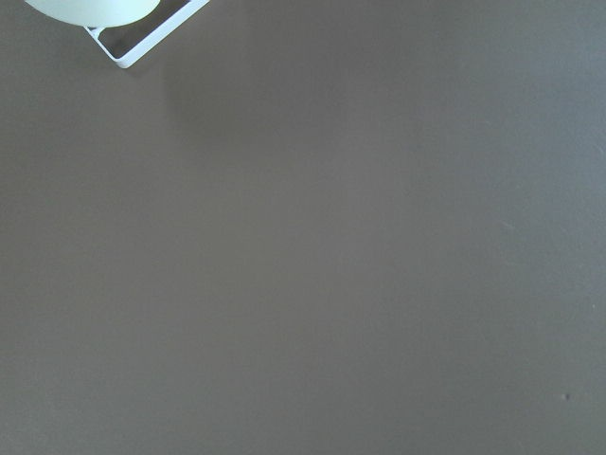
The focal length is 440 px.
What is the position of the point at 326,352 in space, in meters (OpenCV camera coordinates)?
(0.016, 0.088, 0.317)

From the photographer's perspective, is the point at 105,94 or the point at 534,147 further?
the point at 534,147

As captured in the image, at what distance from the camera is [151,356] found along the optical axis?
0.308 meters

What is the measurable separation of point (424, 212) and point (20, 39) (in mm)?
308

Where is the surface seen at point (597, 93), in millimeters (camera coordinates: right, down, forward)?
(223, -103, 332)

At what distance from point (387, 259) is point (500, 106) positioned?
0.141 metres

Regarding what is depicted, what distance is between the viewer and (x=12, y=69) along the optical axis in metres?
0.301

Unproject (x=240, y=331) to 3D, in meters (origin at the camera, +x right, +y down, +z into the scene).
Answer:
(-0.045, 0.072, 0.313)

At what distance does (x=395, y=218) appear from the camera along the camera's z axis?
321 mm

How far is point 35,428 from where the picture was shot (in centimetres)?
30.3

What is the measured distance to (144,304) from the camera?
30.8 cm

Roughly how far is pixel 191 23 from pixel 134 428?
0.943 feet

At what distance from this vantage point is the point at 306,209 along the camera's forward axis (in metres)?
0.316

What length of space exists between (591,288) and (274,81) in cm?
28.2

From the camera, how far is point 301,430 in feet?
1.036

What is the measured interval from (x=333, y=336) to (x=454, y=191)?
0.138 m

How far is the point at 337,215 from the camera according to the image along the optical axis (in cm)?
31.8

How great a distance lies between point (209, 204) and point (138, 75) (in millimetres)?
102

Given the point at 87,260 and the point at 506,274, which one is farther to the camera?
the point at 506,274

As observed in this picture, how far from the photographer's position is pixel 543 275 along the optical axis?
329 millimetres

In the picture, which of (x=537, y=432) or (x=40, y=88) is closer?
(x=40, y=88)
